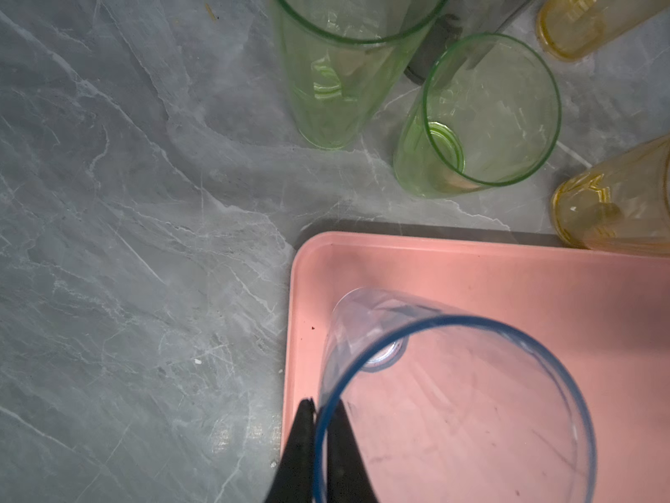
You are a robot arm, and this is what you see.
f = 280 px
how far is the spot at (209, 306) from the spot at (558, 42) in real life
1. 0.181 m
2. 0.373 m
2.
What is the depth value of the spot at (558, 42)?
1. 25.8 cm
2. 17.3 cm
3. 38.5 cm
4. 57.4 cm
1.
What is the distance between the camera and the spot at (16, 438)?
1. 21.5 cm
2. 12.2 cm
1.
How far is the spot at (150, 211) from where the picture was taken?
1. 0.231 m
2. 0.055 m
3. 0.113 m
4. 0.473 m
1.
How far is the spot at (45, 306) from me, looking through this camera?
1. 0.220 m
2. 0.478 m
1.
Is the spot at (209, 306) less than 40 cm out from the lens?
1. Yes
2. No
1.
